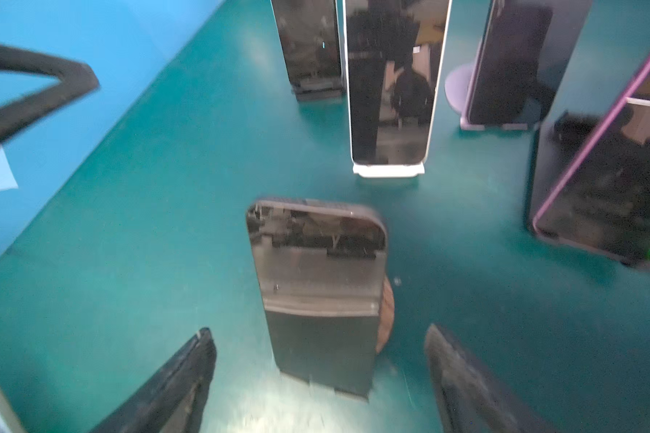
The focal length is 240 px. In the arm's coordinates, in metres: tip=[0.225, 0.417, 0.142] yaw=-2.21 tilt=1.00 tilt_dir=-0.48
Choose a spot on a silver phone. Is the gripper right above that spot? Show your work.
Silver phone: at (390, 82)
Where the gripper would land: (337, 342)
Error right in the picture ~ 0.056 m
Error up in the picture ~ 0.174 m
Picture right, in the arm's axes = (cos(yaw), sin(yaw)) = (cos(-2.21), sin(-2.21)) = (-0.597, -0.803)
Picture up, in the arm's axes = (-sin(yaw), cos(yaw)) = (0.803, -0.597)
Move = error right * picture right + error up * picture up = 0.056 * (-0.597, -0.803) + 0.174 * (0.803, -0.597) = (0.106, -0.149) m
Target = tip + move = (0.225, 0.417) + (0.106, -0.149) = (0.331, 0.268) m
Length of the move = sqrt(0.106**2 + (-0.149)**2) = 0.183 m
Lined up (within 0.02 m)? 0.183 >= 0.02, so no
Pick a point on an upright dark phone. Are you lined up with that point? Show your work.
Upright dark phone: at (315, 286)
Where the gripper would land: (337, 342)
Error right in the picture ~ -0.006 m
Error up in the picture ~ 0.025 m
Picture right, in the arm's axes = (cos(yaw), sin(yaw)) = (cos(-2.21), sin(-2.21)) = (-0.597, -0.803)
Picture up, in the arm's axes = (-sin(yaw), cos(yaw)) = (0.803, -0.597)
Move = error right * picture right + error up * picture up = -0.006 * (-0.597, -0.803) + 0.025 * (0.803, -0.597) = (0.024, -0.010) m
Target = tip + move = (0.225, 0.417) + (0.024, -0.010) = (0.249, 0.407) m
Length of the move = sqrt(0.024**2 + (-0.010)**2) = 0.026 m
Lined up (within 0.02 m)? 0.026 >= 0.02, so no
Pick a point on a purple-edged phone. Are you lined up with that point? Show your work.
Purple-edged phone: at (598, 180)
Where the gripper would land: (337, 342)
Error right in the picture ~ 0.177 m
Error up in the picture ~ 0.085 m
Picture right, in the arm's axes = (cos(yaw), sin(yaw)) = (cos(-2.21), sin(-2.21)) = (-0.597, -0.803)
Picture up, in the arm's axes = (-sin(yaw), cos(yaw)) = (0.803, -0.597)
Move = error right * picture right + error up * picture up = 0.177 * (-0.597, -0.803) + 0.085 * (0.803, -0.597) = (-0.037, -0.193) m
Target = tip + move = (0.225, 0.417) + (-0.037, -0.193) = (0.188, 0.224) m
Length of the move = sqrt((-0.037)**2 + (-0.193)**2) = 0.197 m
Lined up (within 0.02 m)? 0.197 >= 0.02, so no
